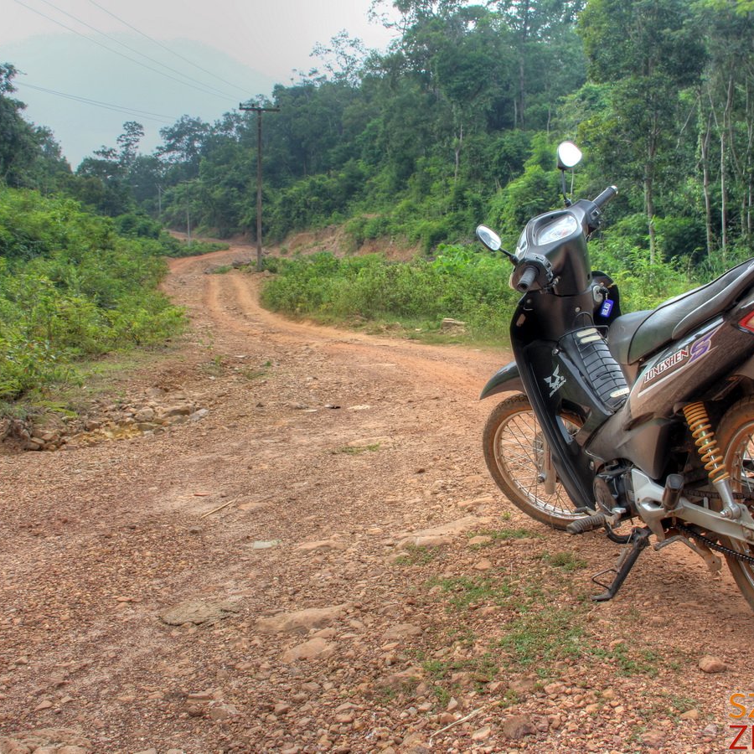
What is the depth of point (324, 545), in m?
3.512
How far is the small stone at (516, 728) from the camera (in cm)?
193.1
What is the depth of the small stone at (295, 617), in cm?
273.6
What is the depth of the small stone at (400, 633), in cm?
255.3
